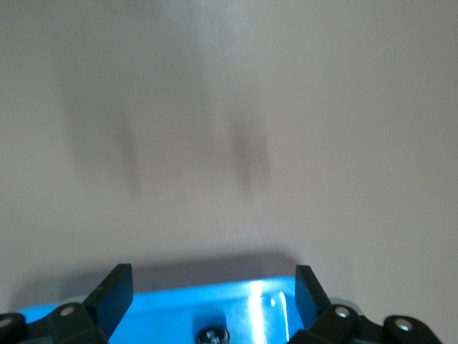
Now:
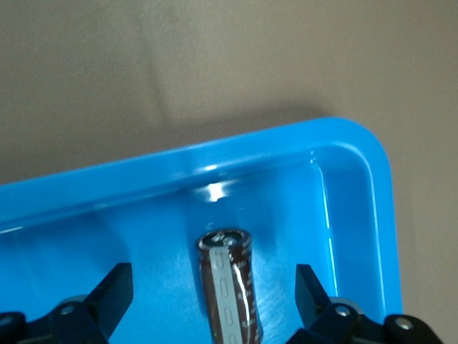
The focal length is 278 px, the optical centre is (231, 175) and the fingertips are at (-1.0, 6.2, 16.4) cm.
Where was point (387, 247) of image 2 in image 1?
out of view
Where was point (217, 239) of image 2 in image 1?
[209, 336]
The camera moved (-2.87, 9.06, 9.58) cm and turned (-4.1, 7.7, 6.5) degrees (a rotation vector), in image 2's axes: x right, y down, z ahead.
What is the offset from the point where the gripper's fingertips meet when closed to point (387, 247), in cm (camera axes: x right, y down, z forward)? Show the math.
In image 1: out of view, so can't triangulate
Estimated depth ≈ 15.3 cm
Right of the camera = (x - centre x) * depth / focal length = (387 - 231) * 15.3 / 278 = 8.6 cm
Down from the camera = (y - centre y) * depth / focal length = (247 - 175) * 15.3 / 278 = 4.0 cm
Offset = (right, down, depth) - fingertips = (8.6, 4.0, 15.3) - (-1.0, 6.2, 16.4) = (9.6, -2.2, -1.1) cm
Between the fingers? no
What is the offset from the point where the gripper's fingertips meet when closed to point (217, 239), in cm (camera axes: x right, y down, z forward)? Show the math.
In image 1: (209, 336)
Lens distortion: small
Corrected for the turn = (209, 336) rotated by (4.1, -7.7, -6.5) degrees = (189, 316)
Disparity in y = 316 - 239 = 77 px
Pixels from centre = 316 - 175 = 141 px
Depth = (focal length * move down - pixels from centre * move ahead) / disparity = (278 * 9.06 - 141 * 9.58) / 77 = (2518.68 - 1350.78) / 77 = 1167.9 / 77 = 15.2 cm
Right of the camera = (x - centre x) * depth / focal length = (217 - 231) * 15.2 / 278 = -0.8 cm
Down from the camera = (y - centre y) * depth / focal length = (239 - 175) * 15.2 / 278 = 3.5 cm
Offset = (right, down, depth) - fingertips = (-0.8, 3.5, 15.2) - (-1.0, 6.2, 16.4) = (0.2, -2.7, -1.2) cm
Between the fingers? no
